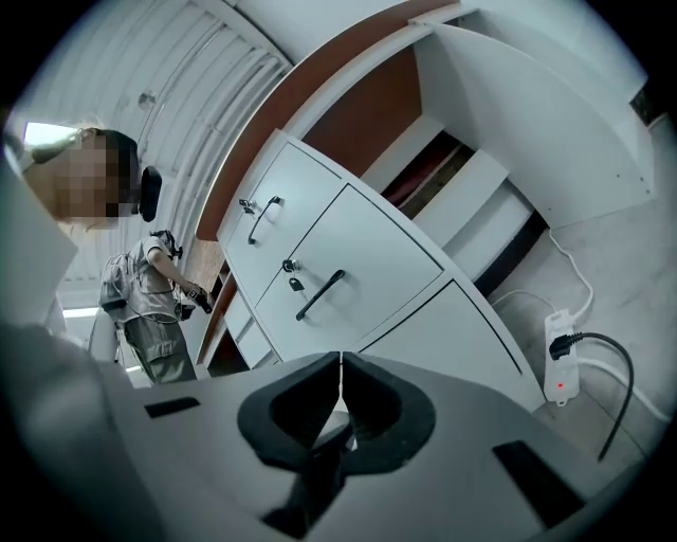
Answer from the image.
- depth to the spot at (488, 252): 20.1 inches
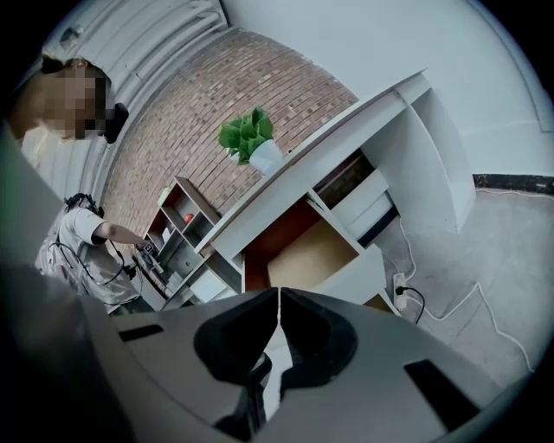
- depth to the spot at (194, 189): 34.5 inches
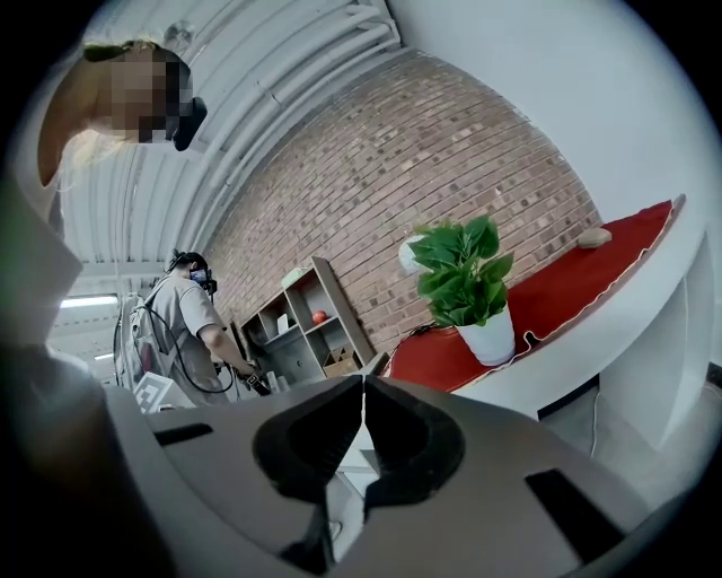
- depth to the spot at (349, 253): 35.5 inches
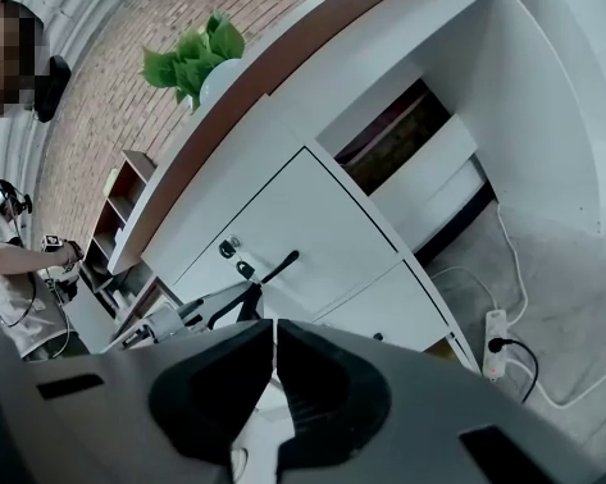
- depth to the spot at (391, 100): 20.2 inches
